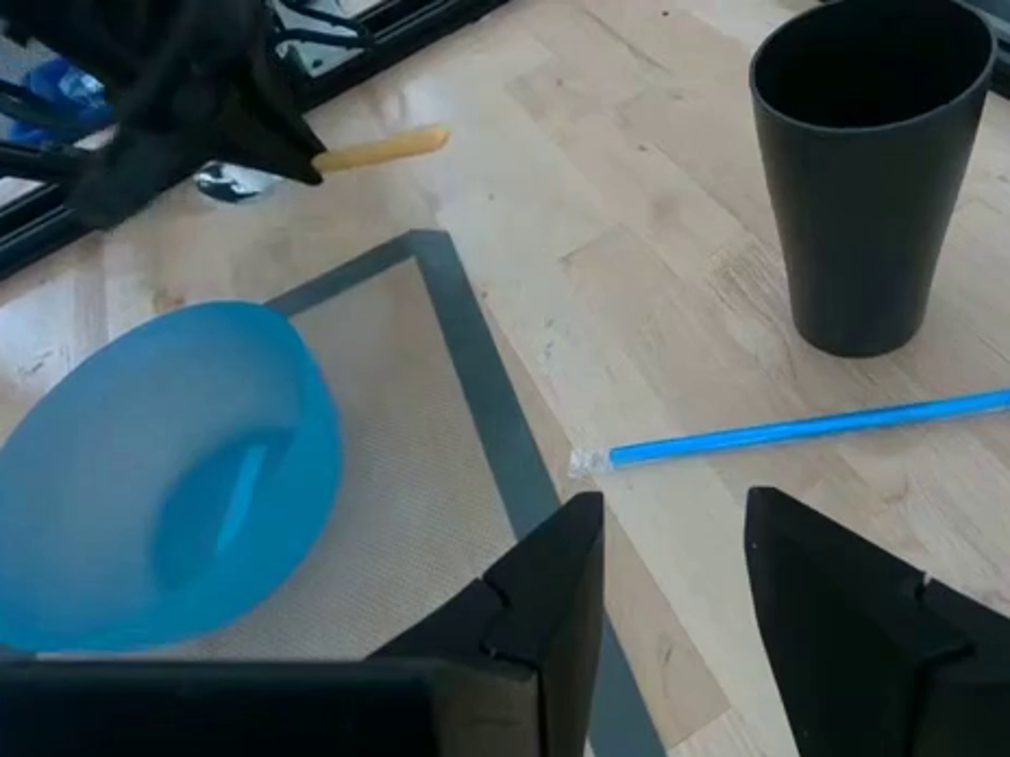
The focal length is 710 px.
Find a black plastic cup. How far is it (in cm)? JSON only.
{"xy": [873, 66], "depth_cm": 26.3}
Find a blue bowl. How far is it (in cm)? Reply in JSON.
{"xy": [153, 501], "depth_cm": 37.1}
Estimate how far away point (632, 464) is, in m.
0.318
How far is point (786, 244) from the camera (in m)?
0.282
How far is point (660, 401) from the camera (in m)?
0.332
